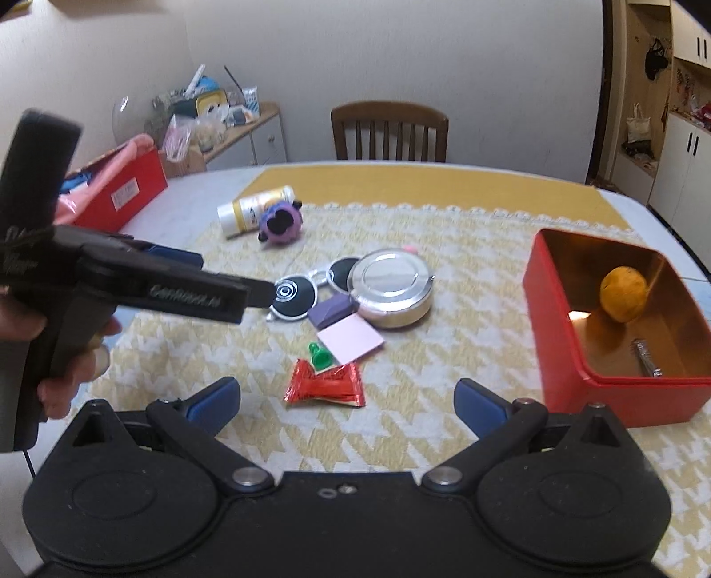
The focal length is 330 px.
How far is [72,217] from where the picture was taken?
357mm

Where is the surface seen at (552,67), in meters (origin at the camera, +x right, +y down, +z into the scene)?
(0.763, -0.885, 0.822)

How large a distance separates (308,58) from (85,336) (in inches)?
48.83

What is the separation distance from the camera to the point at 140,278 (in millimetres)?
127

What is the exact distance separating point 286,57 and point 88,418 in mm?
1324

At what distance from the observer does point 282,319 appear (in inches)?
12.16

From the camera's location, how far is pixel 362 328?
0.914 ft

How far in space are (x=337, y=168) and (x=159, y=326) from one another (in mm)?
425

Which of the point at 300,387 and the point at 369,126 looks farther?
the point at 369,126

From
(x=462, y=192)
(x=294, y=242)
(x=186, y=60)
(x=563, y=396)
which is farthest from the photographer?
(x=186, y=60)

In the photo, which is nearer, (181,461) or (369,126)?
(181,461)

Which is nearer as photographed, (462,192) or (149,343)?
(149,343)

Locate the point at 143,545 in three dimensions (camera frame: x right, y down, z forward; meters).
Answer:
(-0.031, 0.036, 0.032)

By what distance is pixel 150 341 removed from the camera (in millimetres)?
299

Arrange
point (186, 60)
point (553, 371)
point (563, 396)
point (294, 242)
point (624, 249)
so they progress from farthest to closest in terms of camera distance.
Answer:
point (186, 60), point (294, 242), point (624, 249), point (553, 371), point (563, 396)

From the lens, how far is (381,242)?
390 mm

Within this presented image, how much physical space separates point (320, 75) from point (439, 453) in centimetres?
126.1

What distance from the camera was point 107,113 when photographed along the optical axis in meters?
0.62

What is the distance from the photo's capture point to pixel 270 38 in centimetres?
91.5

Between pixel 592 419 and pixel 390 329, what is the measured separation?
22.2 centimetres

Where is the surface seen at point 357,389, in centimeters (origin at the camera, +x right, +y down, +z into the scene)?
(0.6, 6.3, 23.9)

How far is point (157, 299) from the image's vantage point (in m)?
0.14

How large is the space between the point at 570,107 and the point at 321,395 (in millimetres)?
1395
